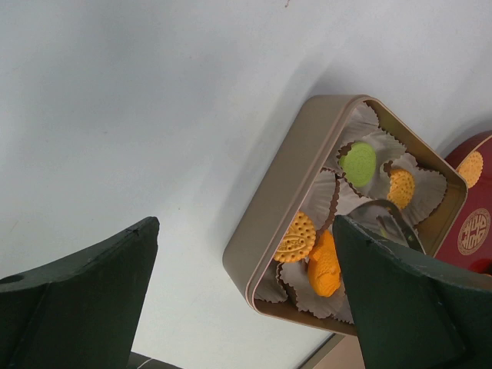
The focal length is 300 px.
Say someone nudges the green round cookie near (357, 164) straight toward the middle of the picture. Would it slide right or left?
Left
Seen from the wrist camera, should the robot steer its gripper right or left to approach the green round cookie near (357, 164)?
Right
